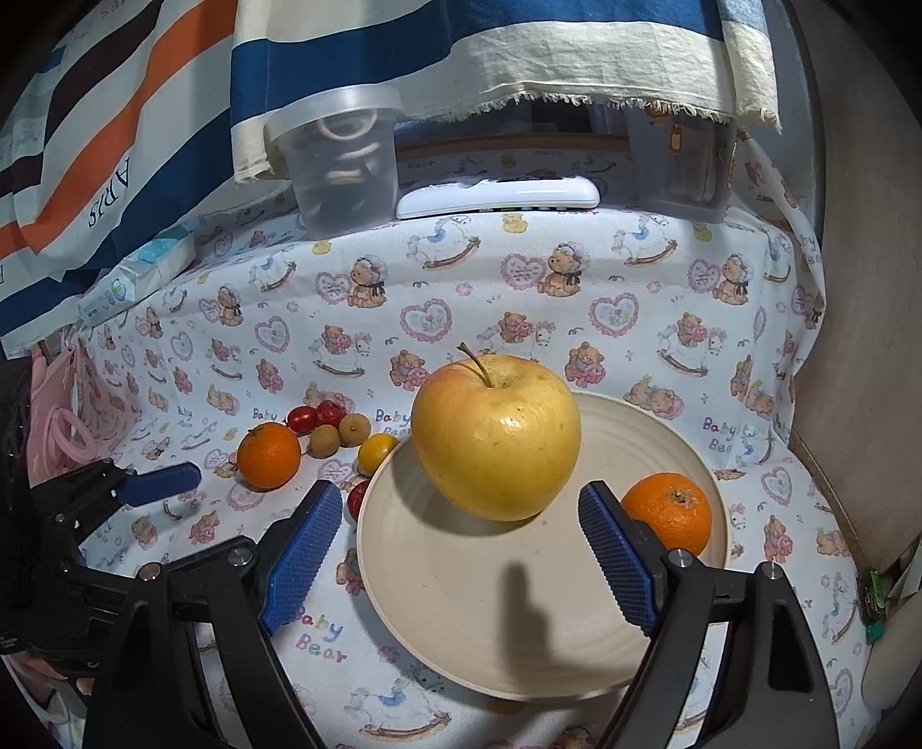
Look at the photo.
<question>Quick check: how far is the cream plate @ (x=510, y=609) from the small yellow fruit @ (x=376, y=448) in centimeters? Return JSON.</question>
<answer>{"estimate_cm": 12.9}</answer>
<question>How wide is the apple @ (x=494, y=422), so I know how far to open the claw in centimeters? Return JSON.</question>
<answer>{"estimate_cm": 8.3}</answer>
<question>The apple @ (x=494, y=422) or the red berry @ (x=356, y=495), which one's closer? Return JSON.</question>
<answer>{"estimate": "apple"}</answer>
